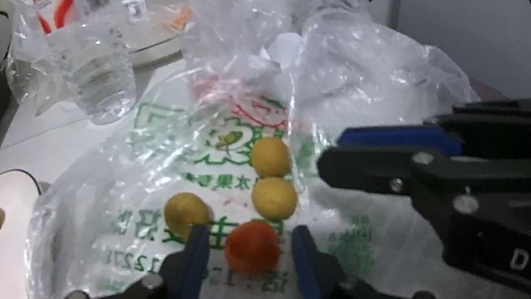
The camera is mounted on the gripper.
Edge to edge, how wide is the small yellow fruit at column 275, row 197? [cm] Number only. -> 2.5
So how far away from us is the small yellow fruit at column 275, row 197 in this picture? [cm] Number only. -> 13.7
